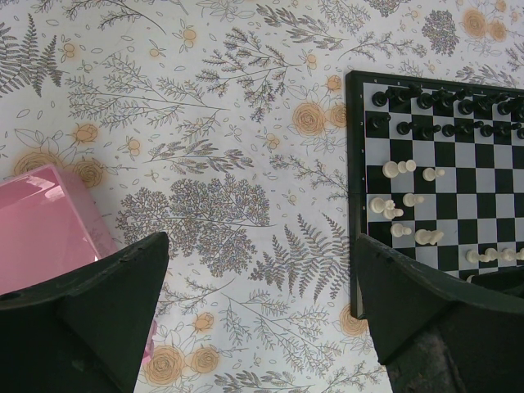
Q1. does the tool need to go right to center on the pink box located at (53,229)
A1. nope

Q2. left or right of the jaws: the white pawn located at (410,200)
Reply in plain English.
A2. Confirmed: right.

Q3. Please report the distance between the lens and the pink box located at (53,229). Use cm. Reply in plain English.
A3. 29.4 centimetres, roughly.

Q4. Distance from the jaw tips to the board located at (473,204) along the approach axis in cm? Reply in plain English.
A4. Approximately 17.4 centimetres.

Q5. I want to know the distance between the gripper fingertips and the cream-white pawn located at (430,173). Use cm. Reply in plain English.
A5. Estimated at 31.0 centimetres.

Q6. How far ahead, along the approach direction, is the white pawn located at (410,200) from the gripper fingers in cm? Reply in plain English.
A6. Something like 15.9 centimetres.

Q7. With respect to the gripper, is the board located on the left or on the right? Reply in plain English.
A7. Pretty sure it's right.

